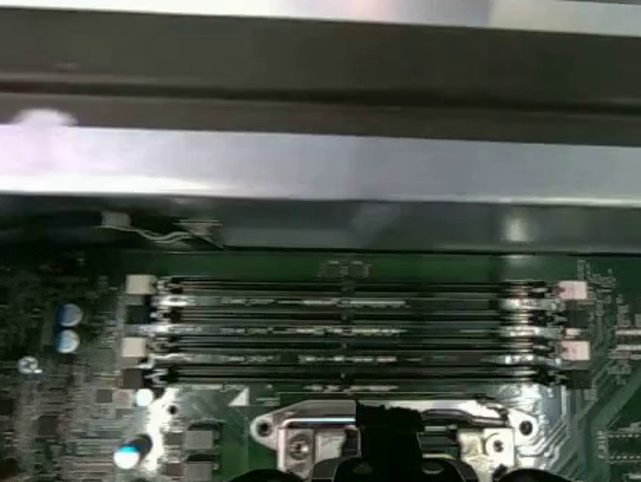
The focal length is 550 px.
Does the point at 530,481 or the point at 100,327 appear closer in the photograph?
the point at 530,481

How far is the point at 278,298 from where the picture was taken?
20.2 cm

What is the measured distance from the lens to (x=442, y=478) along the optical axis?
0.359 ft

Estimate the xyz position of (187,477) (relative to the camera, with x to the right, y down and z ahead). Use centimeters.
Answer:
(-4.5, 8.0, 19.1)

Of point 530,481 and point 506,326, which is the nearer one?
point 530,481

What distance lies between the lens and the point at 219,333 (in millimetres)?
200

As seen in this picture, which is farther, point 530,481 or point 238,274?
point 238,274

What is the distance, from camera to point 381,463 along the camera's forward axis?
0.383ft

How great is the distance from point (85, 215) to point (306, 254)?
0.258 ft

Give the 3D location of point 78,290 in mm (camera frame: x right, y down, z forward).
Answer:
(-87, 18, 204)

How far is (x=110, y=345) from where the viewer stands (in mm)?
202

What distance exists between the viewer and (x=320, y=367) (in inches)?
7.86

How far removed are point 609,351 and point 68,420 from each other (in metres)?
0.199

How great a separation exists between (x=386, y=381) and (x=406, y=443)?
7.4cm

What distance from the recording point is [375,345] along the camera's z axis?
0.657 ft

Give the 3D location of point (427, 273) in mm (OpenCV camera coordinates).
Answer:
(40, 12, 204)

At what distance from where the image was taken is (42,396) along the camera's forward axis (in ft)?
0.655

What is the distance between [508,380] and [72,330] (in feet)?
0.512

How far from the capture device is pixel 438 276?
0.667 ft

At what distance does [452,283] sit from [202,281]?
9.1 centimetres

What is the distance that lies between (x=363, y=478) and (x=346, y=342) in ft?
0.297
